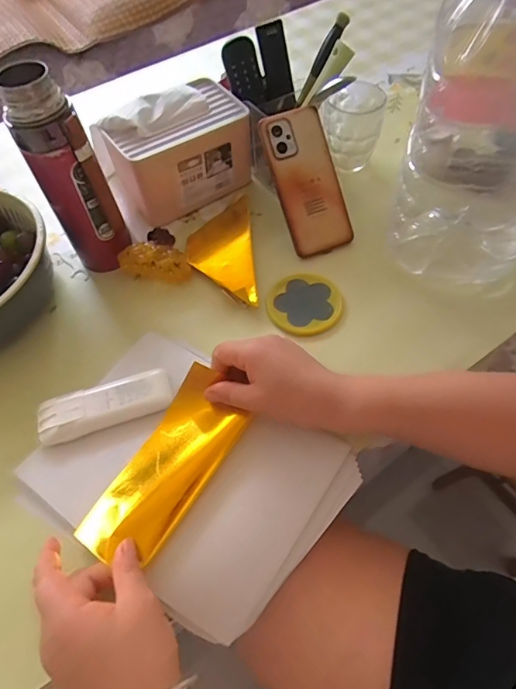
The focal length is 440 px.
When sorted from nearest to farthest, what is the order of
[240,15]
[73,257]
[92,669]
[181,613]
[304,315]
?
[92,669], [181,613], [304,315], [73,257], [240,15]

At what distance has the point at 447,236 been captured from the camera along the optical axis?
524mm

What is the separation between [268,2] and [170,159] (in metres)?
1.086

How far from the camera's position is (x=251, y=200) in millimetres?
605

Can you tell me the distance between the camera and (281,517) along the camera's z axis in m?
0.380

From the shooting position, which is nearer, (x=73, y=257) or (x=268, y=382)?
(x=268, y=382)

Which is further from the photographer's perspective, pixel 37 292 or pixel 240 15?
pixel 240 15

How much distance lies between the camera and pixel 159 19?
116.5 cm

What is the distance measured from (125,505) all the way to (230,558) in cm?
9.8

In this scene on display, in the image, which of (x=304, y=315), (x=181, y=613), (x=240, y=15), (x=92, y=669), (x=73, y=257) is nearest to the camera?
(x=92, y=669)

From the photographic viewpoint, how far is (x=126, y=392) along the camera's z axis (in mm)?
430

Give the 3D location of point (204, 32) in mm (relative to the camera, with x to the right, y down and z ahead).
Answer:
(-149, -874, 1237)

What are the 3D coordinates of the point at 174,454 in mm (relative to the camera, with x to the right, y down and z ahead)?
(-74, 98, 395)

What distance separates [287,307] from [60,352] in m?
0.265

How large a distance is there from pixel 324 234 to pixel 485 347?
0.224m

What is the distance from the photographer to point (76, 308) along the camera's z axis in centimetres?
52.7

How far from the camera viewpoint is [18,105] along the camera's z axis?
0.388 metres

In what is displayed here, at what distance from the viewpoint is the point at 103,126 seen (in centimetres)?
53.4

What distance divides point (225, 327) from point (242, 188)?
0.767ft

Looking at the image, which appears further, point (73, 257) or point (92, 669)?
point (73, 257)

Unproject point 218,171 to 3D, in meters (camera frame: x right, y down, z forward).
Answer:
(-0.050, -0.223, 0.568)

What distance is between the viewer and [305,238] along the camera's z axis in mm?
533

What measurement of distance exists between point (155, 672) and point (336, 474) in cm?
19.9
